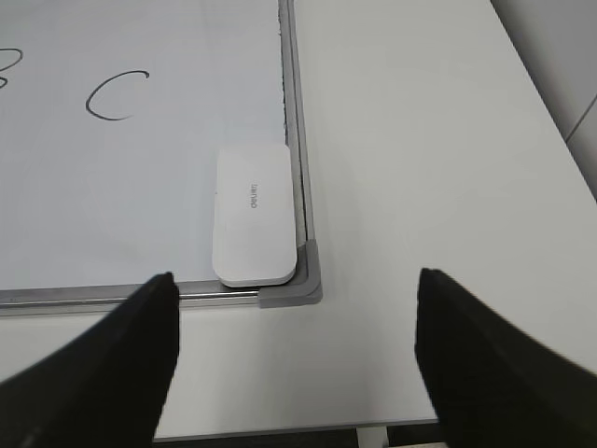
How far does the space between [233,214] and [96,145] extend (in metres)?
0.153

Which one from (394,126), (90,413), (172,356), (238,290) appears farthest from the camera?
(394,126)

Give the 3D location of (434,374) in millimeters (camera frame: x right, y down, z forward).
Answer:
(31, 39, 107)

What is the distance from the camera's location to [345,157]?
0.427 metres

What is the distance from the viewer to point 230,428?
0.297 meters

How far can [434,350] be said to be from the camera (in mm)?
105

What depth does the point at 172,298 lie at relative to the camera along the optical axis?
11.4 cm

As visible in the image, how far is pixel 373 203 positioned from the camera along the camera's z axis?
39.8 cm

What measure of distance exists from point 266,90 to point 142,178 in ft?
0.515

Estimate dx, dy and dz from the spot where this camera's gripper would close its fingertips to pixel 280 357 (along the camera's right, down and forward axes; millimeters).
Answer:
(-13, 80, 201)

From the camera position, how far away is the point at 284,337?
0.330 metres

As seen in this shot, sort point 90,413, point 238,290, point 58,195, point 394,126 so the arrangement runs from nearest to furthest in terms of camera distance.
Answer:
point 90,413 < point 238,290 < point 58,195 < point 394,126

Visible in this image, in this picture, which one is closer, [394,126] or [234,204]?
[234,204]

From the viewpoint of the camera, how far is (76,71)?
0.485 metres

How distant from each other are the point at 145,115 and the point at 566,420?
0.446m

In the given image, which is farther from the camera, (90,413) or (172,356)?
(172,356)

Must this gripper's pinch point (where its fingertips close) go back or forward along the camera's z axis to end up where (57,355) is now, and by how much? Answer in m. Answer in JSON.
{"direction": "back", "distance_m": 0.039}

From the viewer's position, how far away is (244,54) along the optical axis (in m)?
0.505

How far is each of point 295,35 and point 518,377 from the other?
0.511 metres

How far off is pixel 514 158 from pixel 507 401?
0.401 m

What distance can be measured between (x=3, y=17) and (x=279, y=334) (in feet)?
1.660

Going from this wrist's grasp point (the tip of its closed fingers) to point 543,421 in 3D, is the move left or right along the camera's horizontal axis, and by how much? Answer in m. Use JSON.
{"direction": "right", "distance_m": 0.033}

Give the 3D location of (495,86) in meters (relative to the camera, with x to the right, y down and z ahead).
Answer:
(0.206, -0.127, 0.486)

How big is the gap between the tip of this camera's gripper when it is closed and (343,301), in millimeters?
232

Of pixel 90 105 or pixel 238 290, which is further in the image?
pixel 90 105

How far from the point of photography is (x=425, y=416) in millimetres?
299

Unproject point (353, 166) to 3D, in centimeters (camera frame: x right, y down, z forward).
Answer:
(4.8, -3.7, 42.1)
